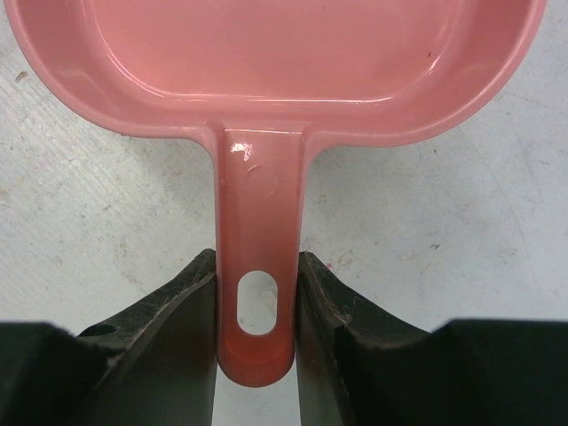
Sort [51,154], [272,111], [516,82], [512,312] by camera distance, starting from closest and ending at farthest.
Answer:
[272,111]
[51,154]
[516,82]
[512,312]

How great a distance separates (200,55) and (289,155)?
47 mm

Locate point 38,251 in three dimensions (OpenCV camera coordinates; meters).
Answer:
(-0.147, 0.023, 0.221)

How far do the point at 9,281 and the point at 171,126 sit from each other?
0.620ft

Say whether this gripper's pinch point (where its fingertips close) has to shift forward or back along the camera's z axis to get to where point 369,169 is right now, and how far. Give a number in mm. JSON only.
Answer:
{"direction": "forward", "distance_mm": 98}

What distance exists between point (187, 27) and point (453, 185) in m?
0.201

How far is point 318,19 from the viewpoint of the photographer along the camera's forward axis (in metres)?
0.120

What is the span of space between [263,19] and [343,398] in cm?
10.9

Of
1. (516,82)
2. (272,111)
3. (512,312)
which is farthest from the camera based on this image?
(512,312)

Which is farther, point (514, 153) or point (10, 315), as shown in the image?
point (514, 153)

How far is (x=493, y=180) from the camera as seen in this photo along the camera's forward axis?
262 mm

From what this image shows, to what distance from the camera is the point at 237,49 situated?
12.3cm

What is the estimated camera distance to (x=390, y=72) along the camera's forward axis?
0.123 meters

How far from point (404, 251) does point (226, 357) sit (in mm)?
171

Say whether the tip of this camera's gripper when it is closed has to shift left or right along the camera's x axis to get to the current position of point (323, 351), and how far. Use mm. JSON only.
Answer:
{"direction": "right", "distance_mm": 19}

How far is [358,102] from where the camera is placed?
0.125 meters

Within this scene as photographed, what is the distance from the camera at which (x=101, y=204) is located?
0.731 feet

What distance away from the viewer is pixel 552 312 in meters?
0.290

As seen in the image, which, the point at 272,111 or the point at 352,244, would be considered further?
the point at 352,244

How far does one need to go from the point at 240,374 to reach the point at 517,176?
0.235m

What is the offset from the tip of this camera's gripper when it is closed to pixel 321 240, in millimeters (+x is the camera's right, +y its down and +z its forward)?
(35, 0, 101)

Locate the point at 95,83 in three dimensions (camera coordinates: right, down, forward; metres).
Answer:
(-0.057, -0.039, 0.114)

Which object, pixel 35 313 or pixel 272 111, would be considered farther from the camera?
pixel 35 313

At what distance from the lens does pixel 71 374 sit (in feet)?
0.134

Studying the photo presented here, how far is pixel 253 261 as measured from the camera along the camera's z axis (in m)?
0.116

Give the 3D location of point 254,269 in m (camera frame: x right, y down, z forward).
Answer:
(-0.009, 0.017, 0.117)

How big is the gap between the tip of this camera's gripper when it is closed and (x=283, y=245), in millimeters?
37
